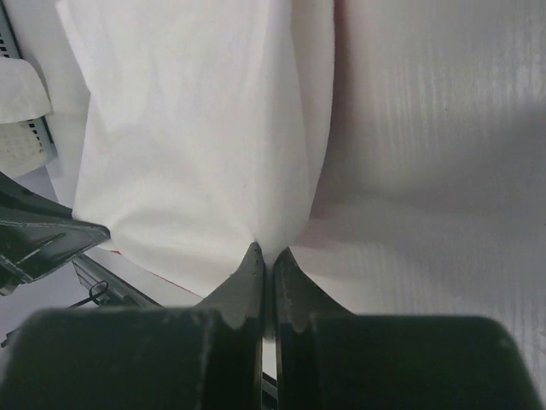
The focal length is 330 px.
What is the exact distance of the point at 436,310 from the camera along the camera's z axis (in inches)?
5.64

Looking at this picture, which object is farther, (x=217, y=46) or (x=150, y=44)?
(x=150, y=44)

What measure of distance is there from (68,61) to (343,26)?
37.4 cm

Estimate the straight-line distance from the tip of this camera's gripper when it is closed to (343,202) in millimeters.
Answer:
42

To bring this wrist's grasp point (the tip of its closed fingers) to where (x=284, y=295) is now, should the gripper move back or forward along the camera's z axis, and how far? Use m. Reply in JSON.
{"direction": "back", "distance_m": 0.062}

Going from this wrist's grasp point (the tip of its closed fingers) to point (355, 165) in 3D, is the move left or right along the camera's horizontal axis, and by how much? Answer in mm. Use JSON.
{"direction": "right", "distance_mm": 38}

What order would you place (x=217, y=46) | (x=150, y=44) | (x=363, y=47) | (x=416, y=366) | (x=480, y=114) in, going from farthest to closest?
(x=150, y=44) > (x=217, y=46) > (x=363, y=47) > (x=480, y=114) > (x=416, y=366)

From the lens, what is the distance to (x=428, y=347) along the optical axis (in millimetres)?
31

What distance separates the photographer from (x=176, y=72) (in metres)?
0.215

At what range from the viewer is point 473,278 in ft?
0.419

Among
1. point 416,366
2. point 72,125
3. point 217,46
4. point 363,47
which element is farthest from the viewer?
point 72,125

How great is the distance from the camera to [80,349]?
0.101 feet

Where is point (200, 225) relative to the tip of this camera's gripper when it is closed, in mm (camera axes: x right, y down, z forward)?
(-49, -6, 81)

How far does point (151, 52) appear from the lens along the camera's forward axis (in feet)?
0.750

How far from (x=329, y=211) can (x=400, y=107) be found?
61mm

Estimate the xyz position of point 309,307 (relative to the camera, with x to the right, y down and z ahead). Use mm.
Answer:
(8, 23, 78)

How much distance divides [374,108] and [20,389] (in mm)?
136

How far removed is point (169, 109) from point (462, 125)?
18.7cm

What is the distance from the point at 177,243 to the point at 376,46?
0.187 metres

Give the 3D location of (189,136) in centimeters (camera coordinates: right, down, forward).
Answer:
(-5.7, -4.9, 22.4)

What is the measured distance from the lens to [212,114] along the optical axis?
0.662 feet

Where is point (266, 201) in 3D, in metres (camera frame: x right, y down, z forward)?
(-0.003, -0.003, 0.128)

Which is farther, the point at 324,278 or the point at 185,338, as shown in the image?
the point at 324,278

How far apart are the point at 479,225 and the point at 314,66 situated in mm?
87

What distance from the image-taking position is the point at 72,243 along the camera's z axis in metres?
0.298

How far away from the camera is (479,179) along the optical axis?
4.56 inches

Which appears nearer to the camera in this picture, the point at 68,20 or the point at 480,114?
the point at 480,114
